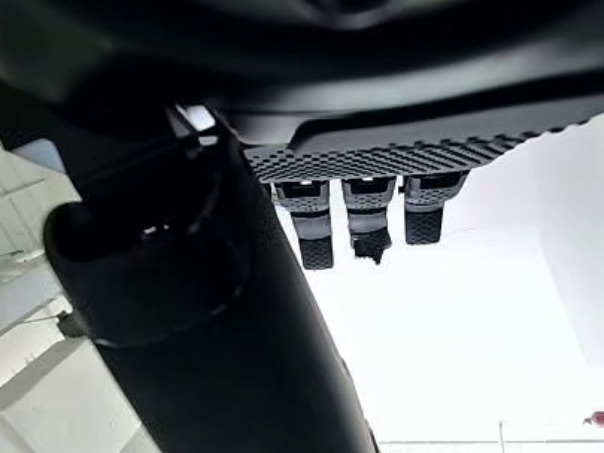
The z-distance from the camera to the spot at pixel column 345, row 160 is 0.089 m.
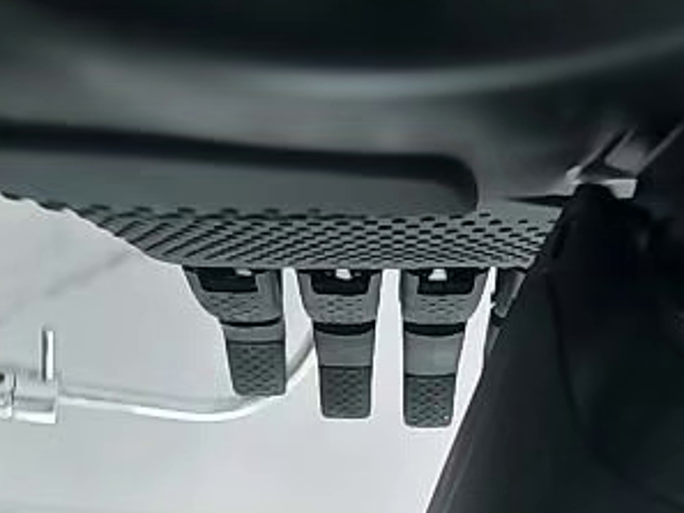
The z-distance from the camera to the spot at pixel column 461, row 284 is 0.142 m.
